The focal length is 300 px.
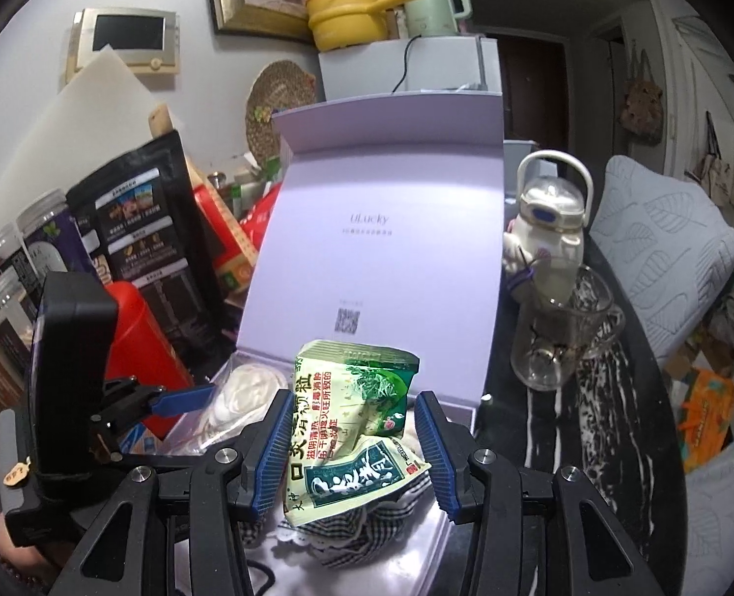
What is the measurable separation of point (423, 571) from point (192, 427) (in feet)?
0.717

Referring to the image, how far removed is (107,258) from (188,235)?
104 millimetres

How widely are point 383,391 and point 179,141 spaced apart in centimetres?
30.3

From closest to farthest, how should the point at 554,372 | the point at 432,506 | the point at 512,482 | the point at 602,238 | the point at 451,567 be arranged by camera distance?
the point at 512,482, the point at 451,567, the point at 432,506, the point at 554,372, the point at 602,238

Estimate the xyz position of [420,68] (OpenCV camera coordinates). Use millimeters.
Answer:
(150, -626, 642)

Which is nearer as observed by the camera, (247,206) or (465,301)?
(465,301)

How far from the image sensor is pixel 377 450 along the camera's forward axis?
95mm

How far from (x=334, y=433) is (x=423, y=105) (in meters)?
0.256

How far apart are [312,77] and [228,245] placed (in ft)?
1.774

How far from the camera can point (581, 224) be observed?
275mm

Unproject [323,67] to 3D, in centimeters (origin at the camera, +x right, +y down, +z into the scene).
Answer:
(-12.1, -69.5, 71.0)

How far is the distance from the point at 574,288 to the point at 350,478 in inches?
11.52

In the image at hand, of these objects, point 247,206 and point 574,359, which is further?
point 247,206

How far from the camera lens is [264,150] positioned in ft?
1.551

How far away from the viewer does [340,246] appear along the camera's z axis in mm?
259

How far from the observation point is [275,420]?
9.0 cm

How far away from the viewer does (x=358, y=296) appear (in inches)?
9.53

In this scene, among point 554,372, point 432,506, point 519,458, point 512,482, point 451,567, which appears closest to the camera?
point 512,482

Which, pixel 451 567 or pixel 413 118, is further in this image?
pixel 413 118

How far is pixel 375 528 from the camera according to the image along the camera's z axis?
0.469 feet

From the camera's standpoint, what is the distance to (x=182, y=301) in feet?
0.953

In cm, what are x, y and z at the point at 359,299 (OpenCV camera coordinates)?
(-0.6, 0.1, 24.1)

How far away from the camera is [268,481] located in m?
0.071
